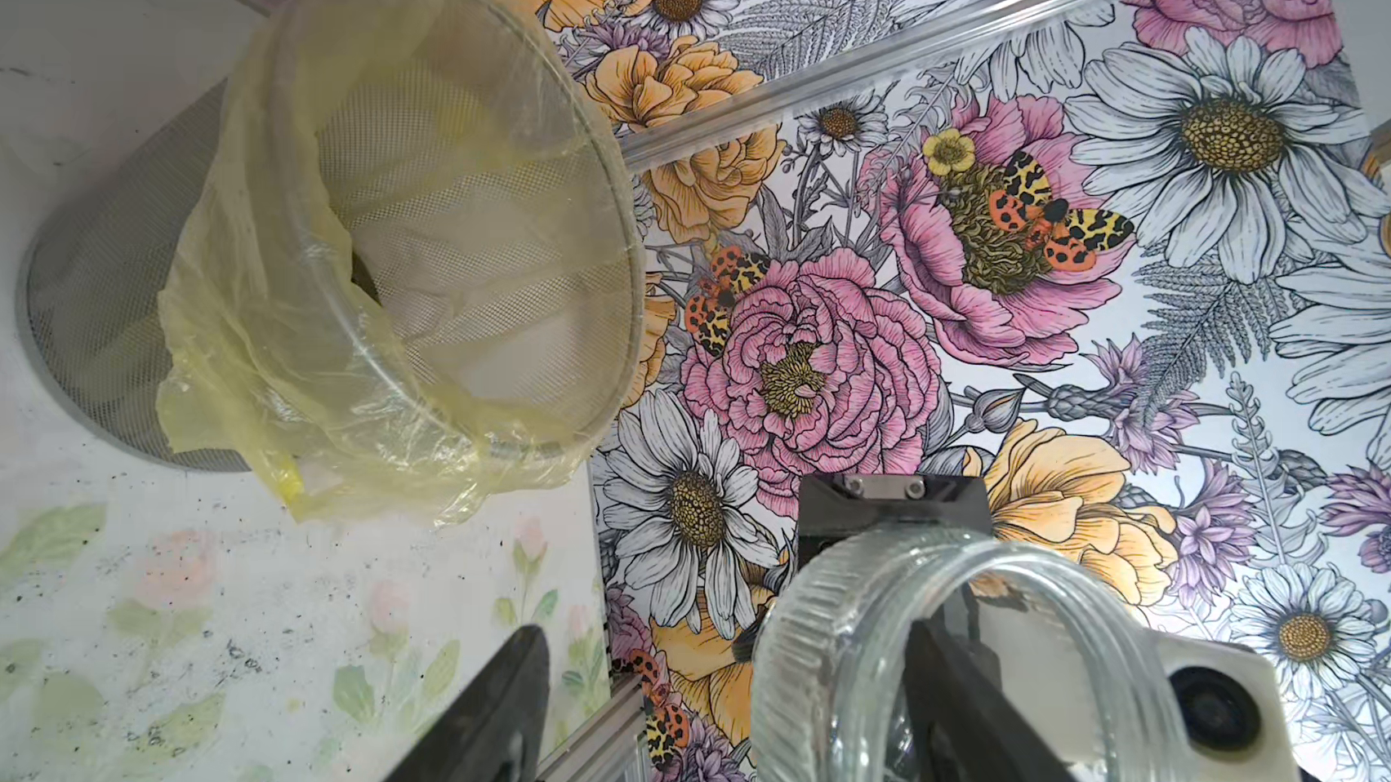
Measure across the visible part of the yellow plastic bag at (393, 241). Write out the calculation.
True size ≈ 24.7 cm
Edge pixels: (204, 180), (642, 323)
Size in pixels = sqrt((642 - 204)^2 + (323 - 180)^2) = 461 px
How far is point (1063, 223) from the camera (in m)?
0.666
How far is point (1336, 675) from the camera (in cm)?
54.6
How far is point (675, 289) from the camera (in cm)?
84.4
